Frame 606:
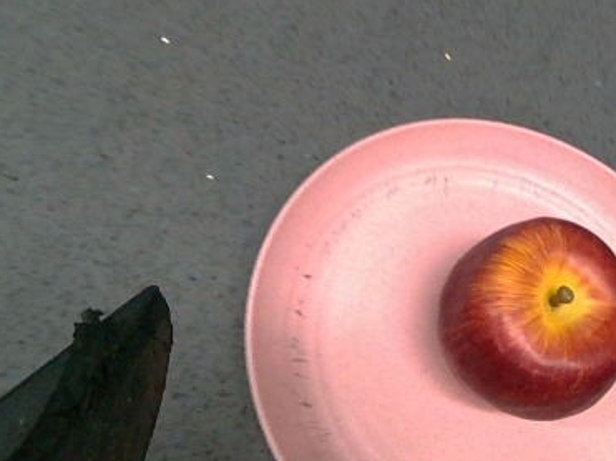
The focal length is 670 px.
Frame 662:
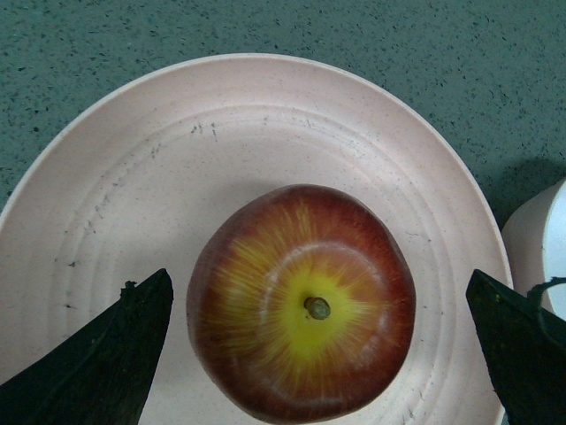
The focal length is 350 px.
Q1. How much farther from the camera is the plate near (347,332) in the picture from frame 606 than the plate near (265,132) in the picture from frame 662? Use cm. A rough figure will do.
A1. 13 cm

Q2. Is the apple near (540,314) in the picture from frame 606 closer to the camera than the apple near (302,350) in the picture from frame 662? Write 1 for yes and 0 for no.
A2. 0

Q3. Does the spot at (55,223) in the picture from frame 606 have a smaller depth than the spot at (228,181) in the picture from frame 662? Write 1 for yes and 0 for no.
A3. 0

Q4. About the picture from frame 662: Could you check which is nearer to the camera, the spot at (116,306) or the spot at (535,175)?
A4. the spot at (116,306)

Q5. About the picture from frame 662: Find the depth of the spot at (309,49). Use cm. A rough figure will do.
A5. 21 cm

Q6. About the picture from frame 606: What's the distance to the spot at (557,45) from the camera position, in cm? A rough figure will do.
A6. 43 cm

